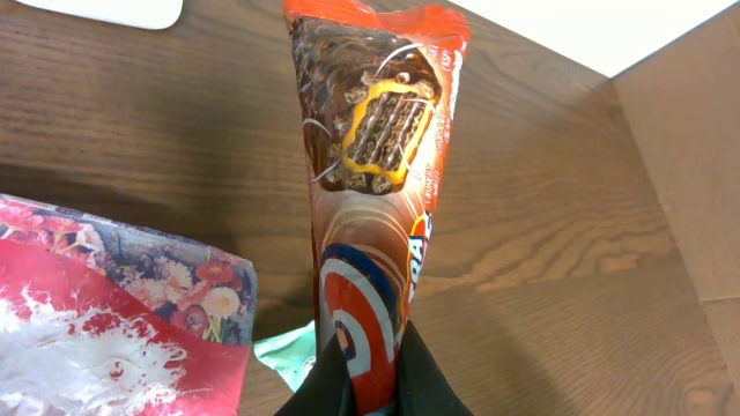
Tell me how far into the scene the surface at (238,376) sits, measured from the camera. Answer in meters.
0.153 m
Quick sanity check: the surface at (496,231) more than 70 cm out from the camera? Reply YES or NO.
NO
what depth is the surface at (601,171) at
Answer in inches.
21.1 in
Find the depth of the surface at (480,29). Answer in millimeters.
466 mm
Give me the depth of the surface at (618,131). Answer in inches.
24.6 in
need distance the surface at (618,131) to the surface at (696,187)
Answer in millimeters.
145 mm
